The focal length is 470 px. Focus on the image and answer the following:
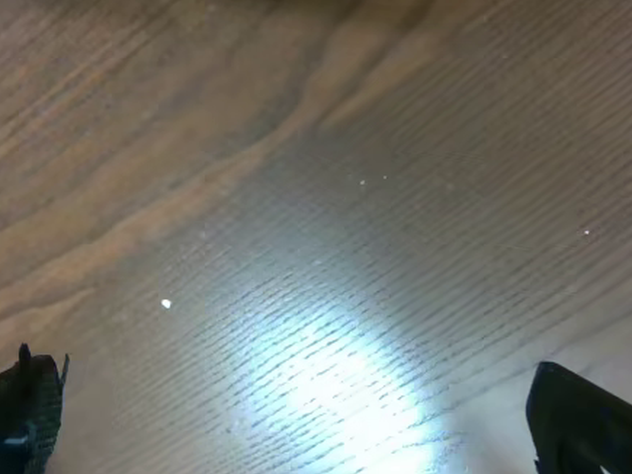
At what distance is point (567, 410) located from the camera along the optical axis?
8.6 cm

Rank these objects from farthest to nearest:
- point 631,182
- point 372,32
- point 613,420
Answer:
point 631,182 > point 372,32 > point 613,420

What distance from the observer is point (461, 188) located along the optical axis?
227mm

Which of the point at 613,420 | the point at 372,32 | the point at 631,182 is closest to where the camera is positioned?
the point at 613,420

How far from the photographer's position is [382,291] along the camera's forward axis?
0.785 feet

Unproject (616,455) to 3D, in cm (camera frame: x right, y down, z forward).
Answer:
(4.5, 3.3, 7.4)

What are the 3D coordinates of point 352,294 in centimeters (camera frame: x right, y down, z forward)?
(1.8, 2.9, 23.9)

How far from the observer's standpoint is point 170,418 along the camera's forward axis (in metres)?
0.253

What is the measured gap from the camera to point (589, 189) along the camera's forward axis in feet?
0.755

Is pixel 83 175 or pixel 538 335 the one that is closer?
pixel 83 175

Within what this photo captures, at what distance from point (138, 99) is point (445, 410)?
222 millimetres

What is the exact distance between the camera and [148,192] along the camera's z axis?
22.2cm

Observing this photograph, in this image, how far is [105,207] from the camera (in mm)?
223

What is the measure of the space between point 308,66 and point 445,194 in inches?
3.45

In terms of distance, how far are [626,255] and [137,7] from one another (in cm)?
26.0

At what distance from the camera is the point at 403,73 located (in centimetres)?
21.3

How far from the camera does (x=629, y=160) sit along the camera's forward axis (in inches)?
8.94

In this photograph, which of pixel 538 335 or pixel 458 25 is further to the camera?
pixel 538 335

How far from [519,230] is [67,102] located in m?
0.223

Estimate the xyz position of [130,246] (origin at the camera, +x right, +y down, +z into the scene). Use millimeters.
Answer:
(-92, 5, 228)

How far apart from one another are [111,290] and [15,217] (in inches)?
2.28

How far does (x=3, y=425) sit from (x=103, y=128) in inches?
6.58

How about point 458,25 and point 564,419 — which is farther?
point 458,25
